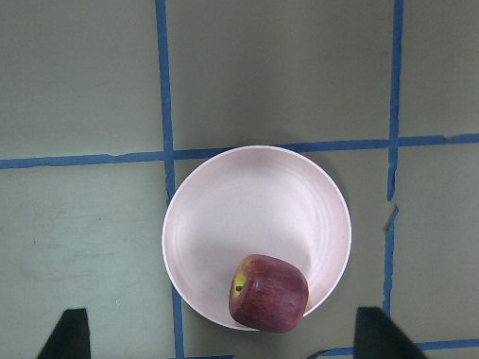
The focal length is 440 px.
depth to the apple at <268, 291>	41.3 centimetres.
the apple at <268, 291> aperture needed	7.5 centimetres.
